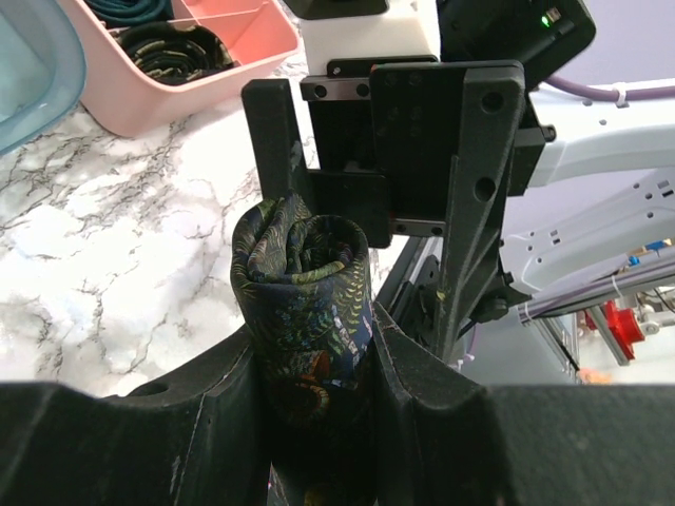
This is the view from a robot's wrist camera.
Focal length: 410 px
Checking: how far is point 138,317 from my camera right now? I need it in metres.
0.309 m.
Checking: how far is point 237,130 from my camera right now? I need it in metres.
0.458 m.
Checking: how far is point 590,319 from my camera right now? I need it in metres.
1.350 m.
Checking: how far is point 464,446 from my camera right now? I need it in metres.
0.030 m.
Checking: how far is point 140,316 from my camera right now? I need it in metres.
0.310 m.
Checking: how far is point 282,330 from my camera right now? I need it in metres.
0.092 m.
